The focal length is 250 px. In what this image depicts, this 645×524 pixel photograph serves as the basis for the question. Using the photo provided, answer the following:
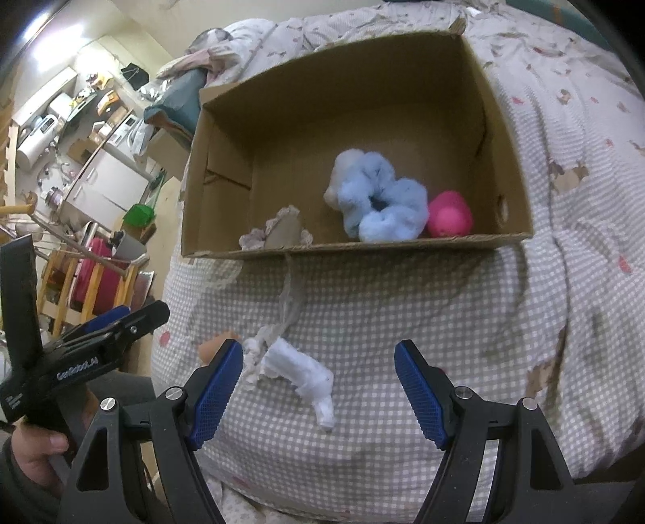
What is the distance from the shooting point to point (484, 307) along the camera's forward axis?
6.15 inches

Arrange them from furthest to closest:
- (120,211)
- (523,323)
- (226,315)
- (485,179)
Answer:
(120,211) > (226,315) > (485,179) > (523,323)

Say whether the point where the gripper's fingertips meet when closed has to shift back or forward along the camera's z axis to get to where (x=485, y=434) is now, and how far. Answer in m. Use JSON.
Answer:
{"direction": "back", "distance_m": 0.079}

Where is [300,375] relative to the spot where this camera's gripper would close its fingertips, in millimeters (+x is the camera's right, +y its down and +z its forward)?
(-17, 36, 49)

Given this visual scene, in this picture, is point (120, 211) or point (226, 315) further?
point (120, 211)

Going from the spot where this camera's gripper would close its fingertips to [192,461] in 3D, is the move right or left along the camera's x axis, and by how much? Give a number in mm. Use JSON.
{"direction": "left", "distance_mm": 36}

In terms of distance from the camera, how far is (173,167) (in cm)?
83.4

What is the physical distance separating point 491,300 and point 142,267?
1942 mm

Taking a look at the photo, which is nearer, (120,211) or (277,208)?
(277,208)

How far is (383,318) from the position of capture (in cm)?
19.3

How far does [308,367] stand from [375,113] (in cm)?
27.4

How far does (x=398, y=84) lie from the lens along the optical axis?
0.623 ft

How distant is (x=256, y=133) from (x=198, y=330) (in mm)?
268

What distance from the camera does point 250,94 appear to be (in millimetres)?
207

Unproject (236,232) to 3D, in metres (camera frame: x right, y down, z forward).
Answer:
(-0.100, -0.056, 0.282)

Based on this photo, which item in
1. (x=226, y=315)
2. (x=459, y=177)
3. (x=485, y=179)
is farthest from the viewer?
(x=226, y=315)

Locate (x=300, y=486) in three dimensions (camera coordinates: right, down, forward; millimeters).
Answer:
(-17, 180, 160)

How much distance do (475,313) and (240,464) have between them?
10.08 inches

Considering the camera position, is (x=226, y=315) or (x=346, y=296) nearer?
(x=346, y=296)

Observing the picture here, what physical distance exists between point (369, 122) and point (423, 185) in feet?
0.331

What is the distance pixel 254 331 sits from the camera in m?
0.243

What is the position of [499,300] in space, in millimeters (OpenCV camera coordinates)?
(134, 16, 150)

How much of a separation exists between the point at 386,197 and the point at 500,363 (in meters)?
0.165

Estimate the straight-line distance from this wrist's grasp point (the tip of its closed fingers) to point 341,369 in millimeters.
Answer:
78

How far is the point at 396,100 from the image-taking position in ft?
0.712

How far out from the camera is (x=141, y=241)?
1.642m

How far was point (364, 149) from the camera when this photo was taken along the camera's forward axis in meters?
0.242
